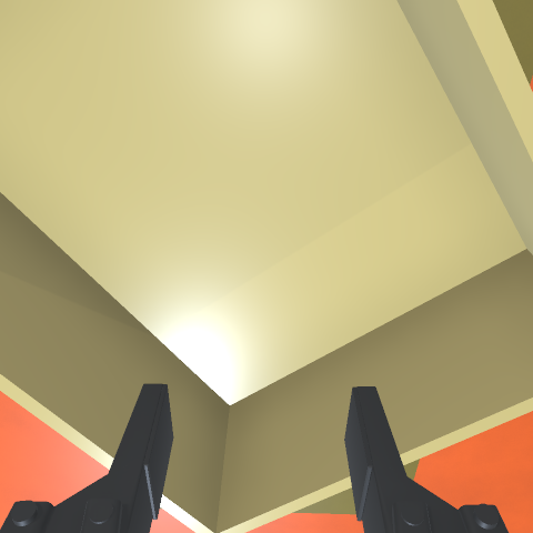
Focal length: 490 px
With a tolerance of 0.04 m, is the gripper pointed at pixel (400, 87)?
No

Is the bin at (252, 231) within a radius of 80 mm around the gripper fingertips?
No

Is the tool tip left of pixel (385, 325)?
Yes

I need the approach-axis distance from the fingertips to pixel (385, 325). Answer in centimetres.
12.5 cm

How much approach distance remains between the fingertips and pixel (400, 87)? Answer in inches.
5.1 in

